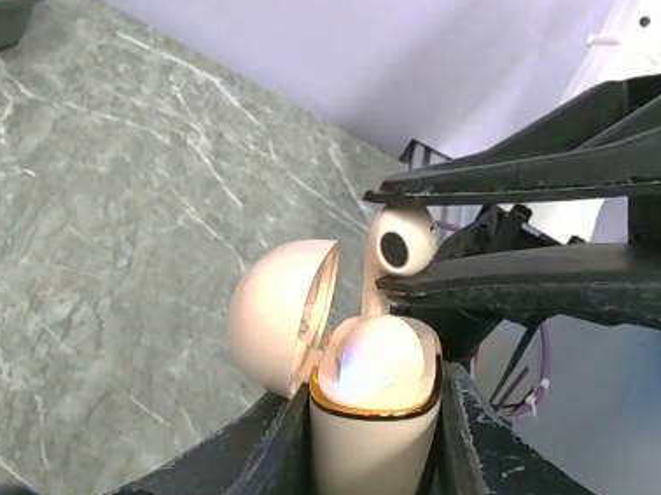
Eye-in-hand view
Where along the depth axis is pixel (28, 151), counting from the camera, in inches?
=> approx. 20.7 in
Please report the distance between the lens and pixel (376, 333). In inches, please.
=> approx. 4.5 in
In this picture, how far from the camera is pixel (14, 188), in inches?
=> approx. 19.5 in
Roughly how far is pixel (376, 333) from pixel (14, 188) in the actual scene, in inches?
=> approx. 17.5 in
Need the farther of pixel (137, 355) and pixel (483, 359) from the camera.
=> pixel (483, 359)
Need depth of pixel (305, 415) from the camera. In inches, please.
=> approx. 4.4 in
Please tell me the depth of pixel (25, 125) as seen from the camera. In inches, please.
=> approx. 21.3 in
